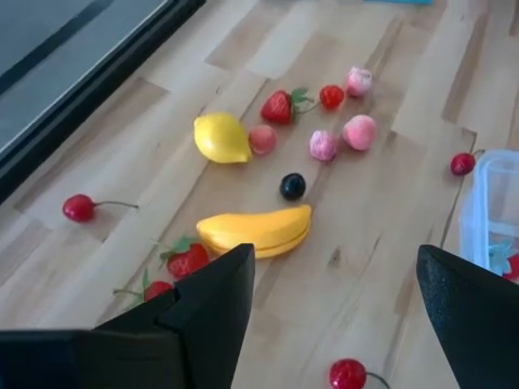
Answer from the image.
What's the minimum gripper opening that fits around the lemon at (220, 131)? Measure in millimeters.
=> 45 millimeters
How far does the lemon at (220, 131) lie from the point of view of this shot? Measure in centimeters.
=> 31 centimeters
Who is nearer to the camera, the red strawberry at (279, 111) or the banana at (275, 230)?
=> the banana
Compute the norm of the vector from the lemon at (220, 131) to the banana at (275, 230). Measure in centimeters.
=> 10 centimeters
